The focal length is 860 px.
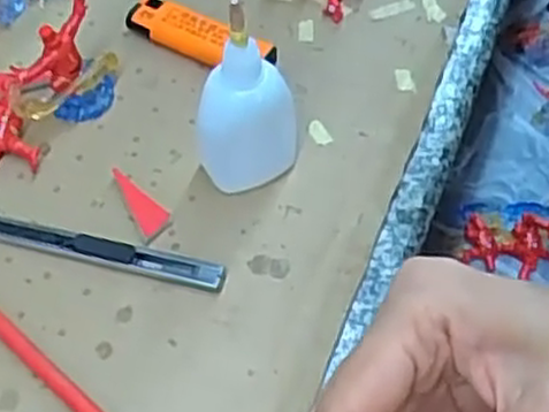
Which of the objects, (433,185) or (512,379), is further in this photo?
(433,185)

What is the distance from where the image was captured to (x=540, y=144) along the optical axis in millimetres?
705

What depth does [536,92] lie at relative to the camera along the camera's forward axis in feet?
2.477

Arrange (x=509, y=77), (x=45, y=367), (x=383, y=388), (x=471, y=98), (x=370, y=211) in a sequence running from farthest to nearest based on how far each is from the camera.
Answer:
(x=509, y=77)
(x=471, y=98)
(x=370, y=211)
(x=45, y=367)
(x=383, y=388)

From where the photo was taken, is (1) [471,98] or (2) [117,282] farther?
(1) [471,98]

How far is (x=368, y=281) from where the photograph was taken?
0.379 metres

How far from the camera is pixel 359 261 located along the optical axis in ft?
1.240

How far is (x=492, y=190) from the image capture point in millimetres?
692

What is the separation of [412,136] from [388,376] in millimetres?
217

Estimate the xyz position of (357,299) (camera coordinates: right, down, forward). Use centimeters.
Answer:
(3.6, 4.0, 37.4)

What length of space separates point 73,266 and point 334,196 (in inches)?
4.75

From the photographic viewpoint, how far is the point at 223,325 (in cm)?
35.9

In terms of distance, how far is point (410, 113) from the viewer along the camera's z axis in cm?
42.6

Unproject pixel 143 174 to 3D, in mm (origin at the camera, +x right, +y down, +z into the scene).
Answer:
(-62, -15, 403)

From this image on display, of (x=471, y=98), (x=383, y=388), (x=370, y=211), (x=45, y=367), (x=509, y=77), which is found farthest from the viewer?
(x=509, y=77)

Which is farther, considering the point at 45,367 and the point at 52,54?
the point at 52,54

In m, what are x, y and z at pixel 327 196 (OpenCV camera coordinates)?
(0.024, -0.005, 0.394)

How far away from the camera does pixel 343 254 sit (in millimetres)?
379

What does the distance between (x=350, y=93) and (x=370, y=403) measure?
232 millimetres

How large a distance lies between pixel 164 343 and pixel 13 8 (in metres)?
0.218

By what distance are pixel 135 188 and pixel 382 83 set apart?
13.6cm

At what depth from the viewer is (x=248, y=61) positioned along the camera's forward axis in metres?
0.343

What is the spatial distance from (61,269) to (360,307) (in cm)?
13.0
